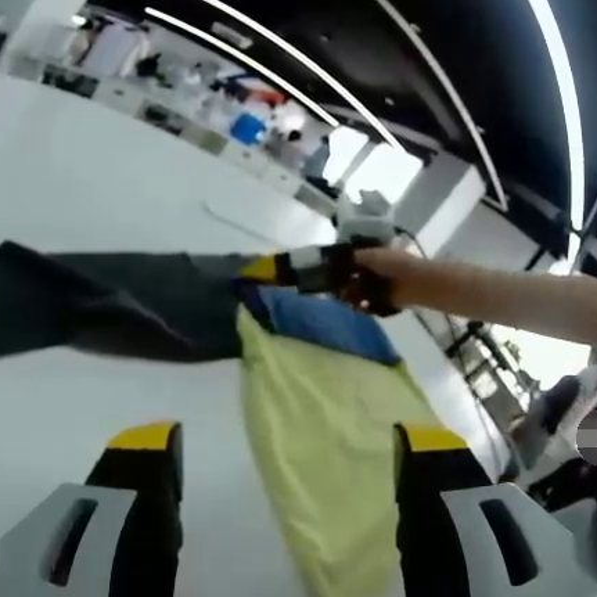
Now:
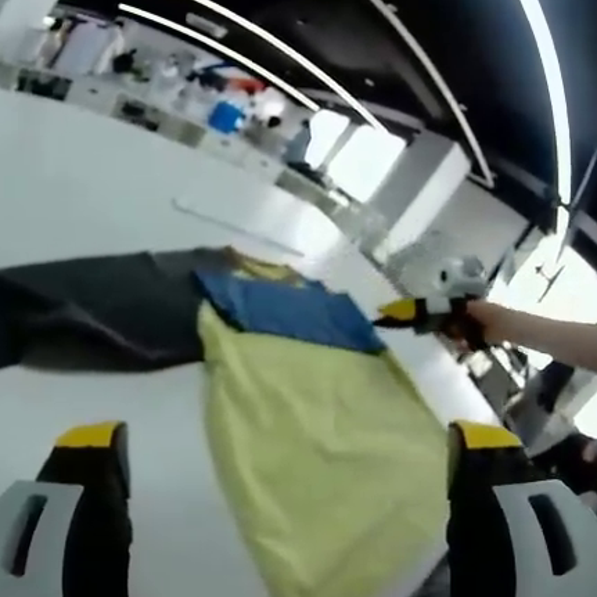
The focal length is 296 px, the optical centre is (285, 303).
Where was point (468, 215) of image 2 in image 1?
[481, 238]
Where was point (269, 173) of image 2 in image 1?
[288, 186]
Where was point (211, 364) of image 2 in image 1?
[248, 361]
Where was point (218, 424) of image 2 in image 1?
[256, 415]
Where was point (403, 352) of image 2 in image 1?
[416, 366]
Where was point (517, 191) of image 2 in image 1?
[530, 216]
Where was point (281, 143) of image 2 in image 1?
[300, 157]
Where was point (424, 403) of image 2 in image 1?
[434, 414]
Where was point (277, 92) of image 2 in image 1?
[298, 106]
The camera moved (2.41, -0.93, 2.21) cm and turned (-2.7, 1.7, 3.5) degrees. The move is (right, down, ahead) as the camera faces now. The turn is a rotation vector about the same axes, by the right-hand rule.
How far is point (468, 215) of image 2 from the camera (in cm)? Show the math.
Same point in image 1: (481, 238)
Lens distortion: too large to triangulate
Estimated depth ≈ 402.1 cm
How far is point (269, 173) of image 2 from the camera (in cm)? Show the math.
Same point in image 1: (288, 186)
Lens distortion: too large to triangulate
Estimated depth ≈ 240.5 cm
